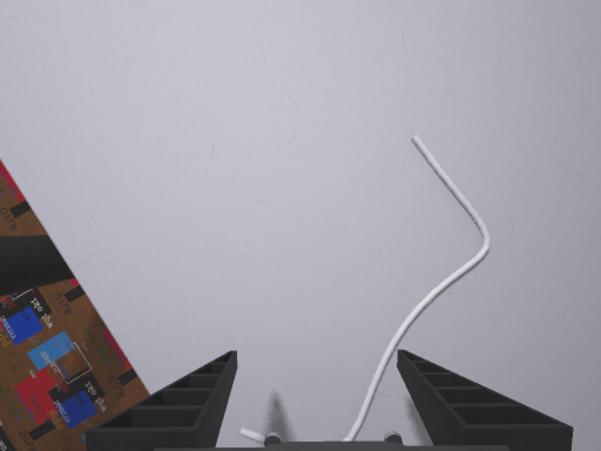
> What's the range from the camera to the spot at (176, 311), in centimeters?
Somewhere near 20.3 cm.
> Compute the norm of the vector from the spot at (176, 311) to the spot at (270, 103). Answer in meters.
It's about 0.152 m.
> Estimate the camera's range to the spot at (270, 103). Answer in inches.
Depth: 8.2 in.
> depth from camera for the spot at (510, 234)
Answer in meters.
Around 0.218 m.
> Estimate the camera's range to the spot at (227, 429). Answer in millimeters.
Estimated at 204 mm.
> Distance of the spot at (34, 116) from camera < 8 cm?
no
